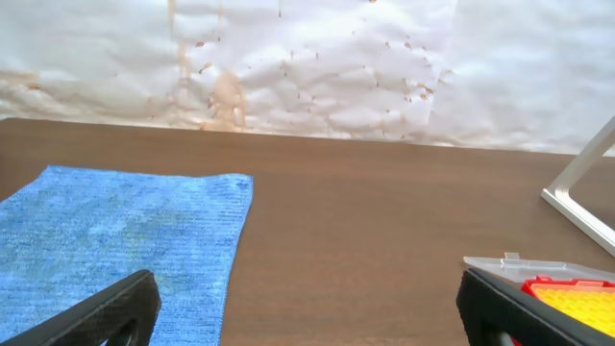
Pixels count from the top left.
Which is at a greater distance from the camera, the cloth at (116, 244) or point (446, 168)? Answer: Point (446, 168)
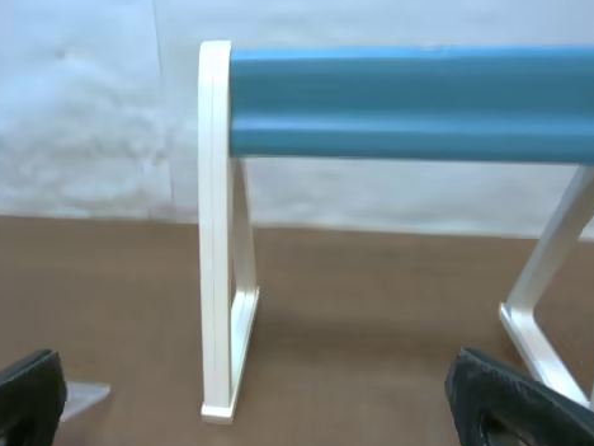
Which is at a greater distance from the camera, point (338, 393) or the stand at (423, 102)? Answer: Point (338, 393)
